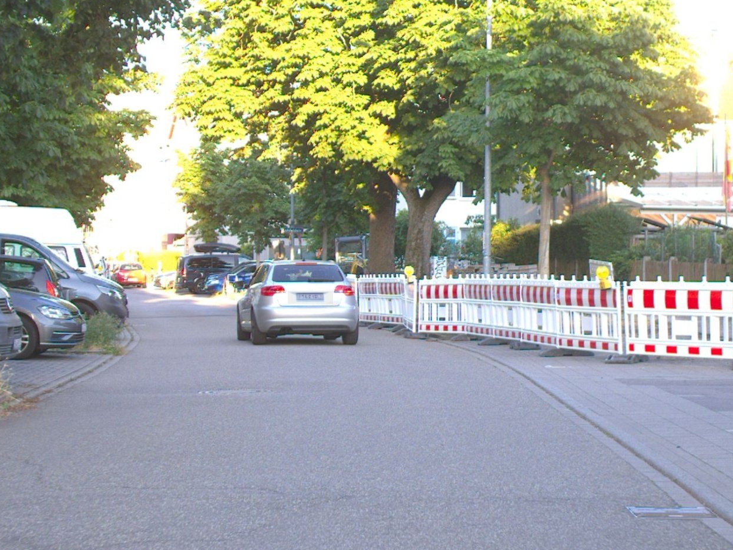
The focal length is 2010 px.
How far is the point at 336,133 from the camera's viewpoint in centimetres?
5257

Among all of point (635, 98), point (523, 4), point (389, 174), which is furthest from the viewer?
point (389, 174)

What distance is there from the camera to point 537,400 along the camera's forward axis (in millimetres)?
21210

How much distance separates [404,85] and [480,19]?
4.07 meters

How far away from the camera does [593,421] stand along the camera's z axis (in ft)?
62.0

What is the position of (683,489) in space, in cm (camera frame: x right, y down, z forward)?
(211, 142, 1336)

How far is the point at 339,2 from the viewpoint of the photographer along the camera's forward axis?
5259 centimetres

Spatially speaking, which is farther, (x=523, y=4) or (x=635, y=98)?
(x=523, y=4)

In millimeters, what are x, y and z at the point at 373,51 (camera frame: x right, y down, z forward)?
(187, -5679, 51448)

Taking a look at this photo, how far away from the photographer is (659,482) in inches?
541

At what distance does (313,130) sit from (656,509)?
151ft

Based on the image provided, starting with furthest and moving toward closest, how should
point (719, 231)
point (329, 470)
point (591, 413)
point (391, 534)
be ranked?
1. point (719, 231)
2. point (591, 413)
3. point (329, 470)
4. point (391, 534)

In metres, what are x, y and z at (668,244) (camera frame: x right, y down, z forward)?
(7.38, -0.75, 49.21)

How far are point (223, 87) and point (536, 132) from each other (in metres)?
17.7

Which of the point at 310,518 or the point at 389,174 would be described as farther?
the point at 389,174

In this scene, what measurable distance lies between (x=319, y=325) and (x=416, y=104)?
21.0 m

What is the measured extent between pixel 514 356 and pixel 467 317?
6747mm

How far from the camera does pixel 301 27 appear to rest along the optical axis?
52.0 metres

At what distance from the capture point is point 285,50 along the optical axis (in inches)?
2070

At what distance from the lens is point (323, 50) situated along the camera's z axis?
51788 millimetres

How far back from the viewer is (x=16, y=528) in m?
11.0

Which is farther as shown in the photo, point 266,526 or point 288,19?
point 288,19

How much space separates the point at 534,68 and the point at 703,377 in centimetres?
1605
